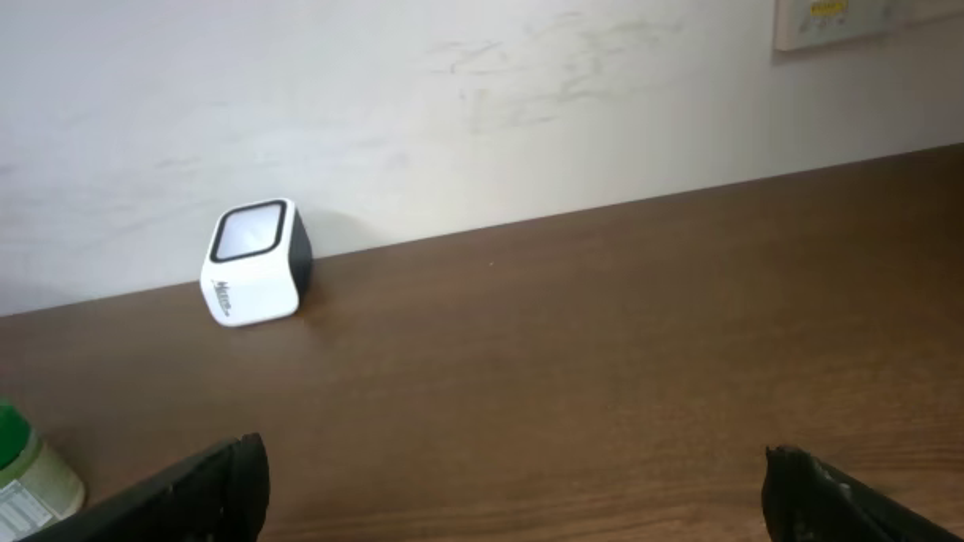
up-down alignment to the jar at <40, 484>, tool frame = Down: 17 cm.
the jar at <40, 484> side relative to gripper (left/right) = Left.
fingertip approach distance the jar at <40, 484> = 16 cm.
